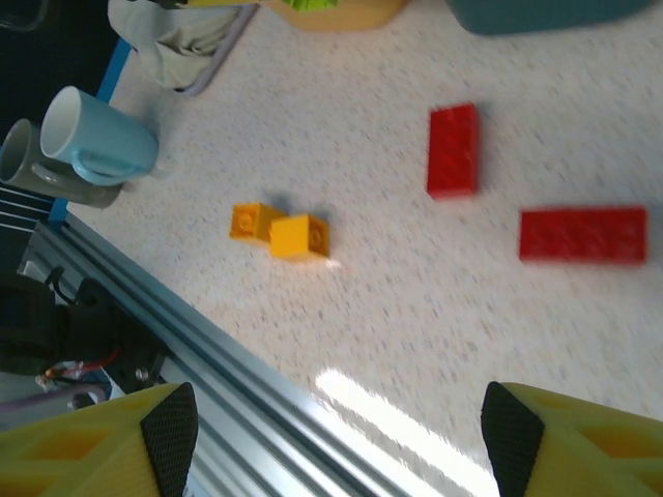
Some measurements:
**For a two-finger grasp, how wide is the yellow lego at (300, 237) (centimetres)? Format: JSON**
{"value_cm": 4.8}

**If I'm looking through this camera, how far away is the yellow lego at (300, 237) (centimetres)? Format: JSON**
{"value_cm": 32.5}

